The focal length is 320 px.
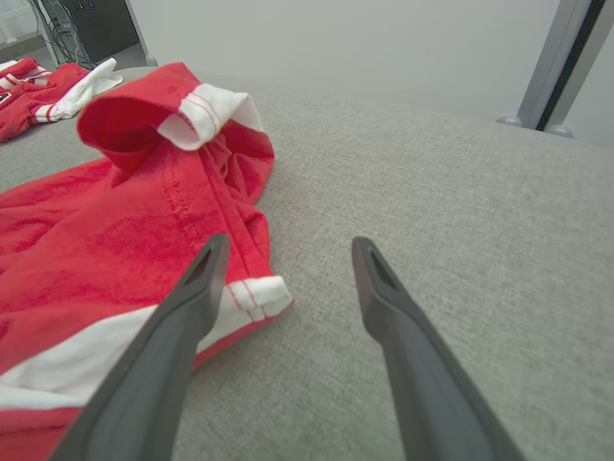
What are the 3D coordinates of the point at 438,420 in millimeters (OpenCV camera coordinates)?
(24, 35, 58)

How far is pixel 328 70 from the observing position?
0.61m

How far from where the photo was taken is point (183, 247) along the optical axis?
0.13 m

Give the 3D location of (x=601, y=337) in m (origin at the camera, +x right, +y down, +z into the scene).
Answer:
(0.118, 0.043, 0.124)

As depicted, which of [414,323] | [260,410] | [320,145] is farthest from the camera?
[320,145]

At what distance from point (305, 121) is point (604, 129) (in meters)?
0.46

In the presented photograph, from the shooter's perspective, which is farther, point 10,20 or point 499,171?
point 10,20

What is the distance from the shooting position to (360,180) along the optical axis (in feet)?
0.66

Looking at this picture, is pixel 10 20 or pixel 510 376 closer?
pixel 510 376

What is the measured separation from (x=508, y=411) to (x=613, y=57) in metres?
0.51

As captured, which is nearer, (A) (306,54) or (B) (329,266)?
(B) (329,266)

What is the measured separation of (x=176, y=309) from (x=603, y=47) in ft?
1.87

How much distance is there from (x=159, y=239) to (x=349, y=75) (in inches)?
22.56

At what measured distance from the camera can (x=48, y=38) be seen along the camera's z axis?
1550 millimetres

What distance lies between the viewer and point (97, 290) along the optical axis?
0.12 meters

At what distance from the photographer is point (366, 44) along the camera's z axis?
541mm

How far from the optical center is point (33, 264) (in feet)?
0.40

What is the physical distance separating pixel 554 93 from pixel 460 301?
487 millimetres

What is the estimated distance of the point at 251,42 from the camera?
2.200ft

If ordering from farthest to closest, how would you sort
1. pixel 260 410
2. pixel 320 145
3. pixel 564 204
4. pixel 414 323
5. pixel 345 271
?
pixel 320 145 → pixel 564 204 → pixel 345 271 → pixel 260 410 → pixel 414 323

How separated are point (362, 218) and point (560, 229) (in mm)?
103

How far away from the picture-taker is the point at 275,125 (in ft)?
0.88

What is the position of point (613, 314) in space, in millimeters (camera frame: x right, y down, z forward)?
(129, 35, 130)
